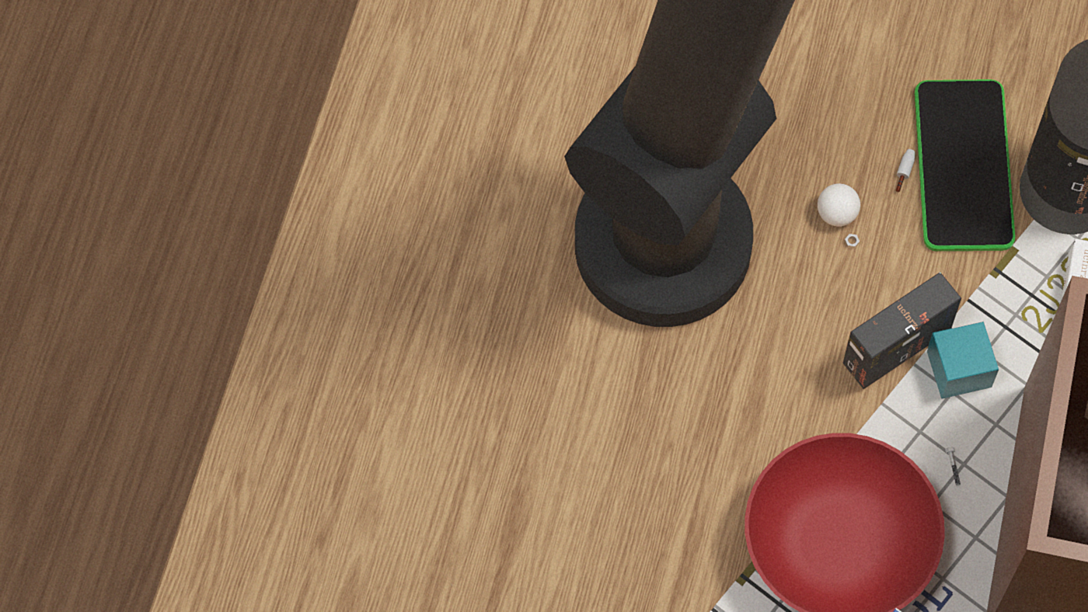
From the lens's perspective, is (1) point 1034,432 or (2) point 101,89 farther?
(2) point 101,89

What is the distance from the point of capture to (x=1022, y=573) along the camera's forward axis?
6.232ft

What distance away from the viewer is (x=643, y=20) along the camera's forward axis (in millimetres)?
2250

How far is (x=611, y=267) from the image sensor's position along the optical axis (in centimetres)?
213.2

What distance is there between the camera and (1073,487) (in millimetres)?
2095

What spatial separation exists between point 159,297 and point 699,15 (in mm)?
1566

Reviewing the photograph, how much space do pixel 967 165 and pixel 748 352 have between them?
0.232 meters

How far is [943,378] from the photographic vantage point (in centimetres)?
210.0

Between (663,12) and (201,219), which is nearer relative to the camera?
(663,12)

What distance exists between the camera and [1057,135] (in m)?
2.051

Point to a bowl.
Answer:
(844,526)

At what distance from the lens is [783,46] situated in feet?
7.350

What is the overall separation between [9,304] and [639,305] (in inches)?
49.10

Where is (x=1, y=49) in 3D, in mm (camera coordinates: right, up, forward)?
(-634, 301, 3291)

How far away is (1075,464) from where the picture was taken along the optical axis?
2.101 metres

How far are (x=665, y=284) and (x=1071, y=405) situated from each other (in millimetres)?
317

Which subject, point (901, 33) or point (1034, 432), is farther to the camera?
point (901, 33)

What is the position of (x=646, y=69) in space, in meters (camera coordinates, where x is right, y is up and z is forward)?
(0.067, 0.155, 1.840)

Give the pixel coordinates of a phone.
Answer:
(964, 165)
